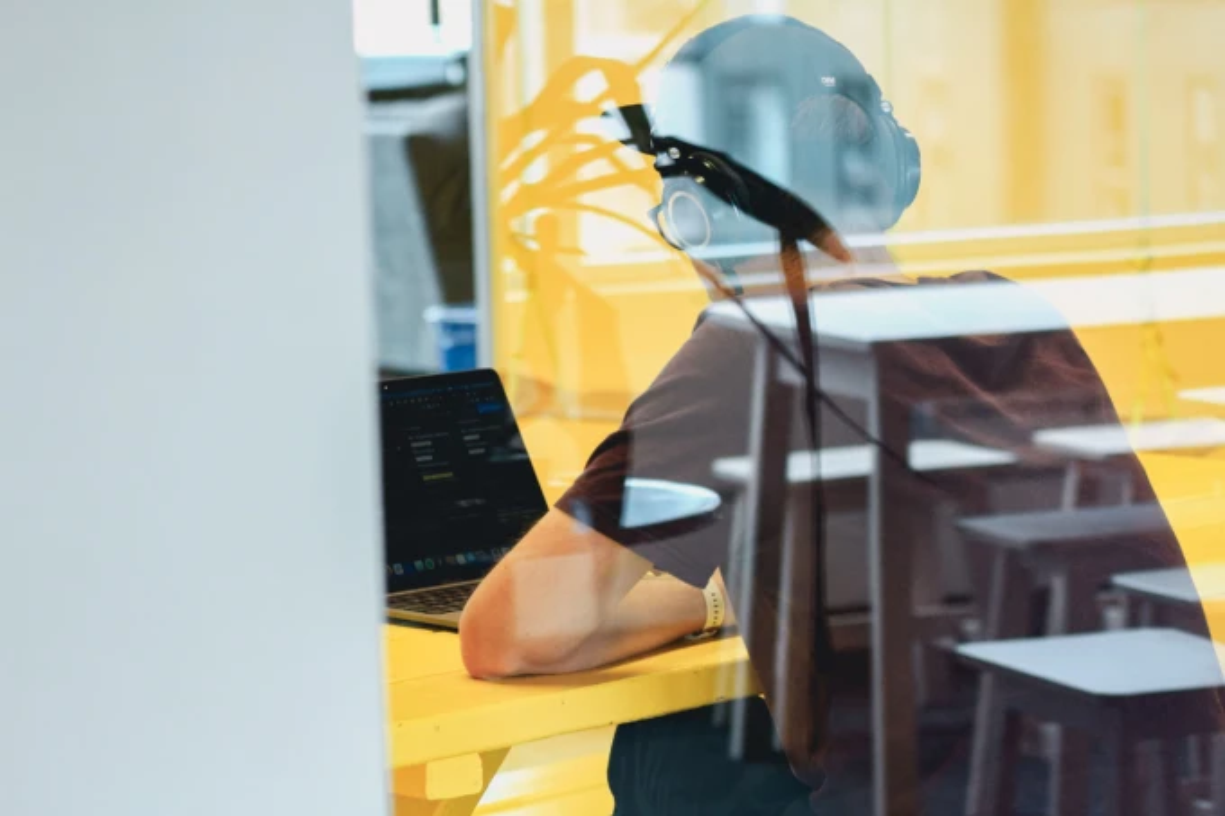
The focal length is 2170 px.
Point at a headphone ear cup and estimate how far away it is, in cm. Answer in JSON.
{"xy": [901, 163], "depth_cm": 180.3}
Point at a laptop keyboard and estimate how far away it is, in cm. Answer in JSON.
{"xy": [435, 600], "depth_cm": 169.4}
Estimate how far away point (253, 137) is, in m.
1.359
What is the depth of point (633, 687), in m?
1.834
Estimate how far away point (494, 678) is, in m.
1.752
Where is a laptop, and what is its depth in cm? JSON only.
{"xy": [449, 490], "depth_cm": 181.3}
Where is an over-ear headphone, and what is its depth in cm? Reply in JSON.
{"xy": [723, 181], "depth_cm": 179.3}
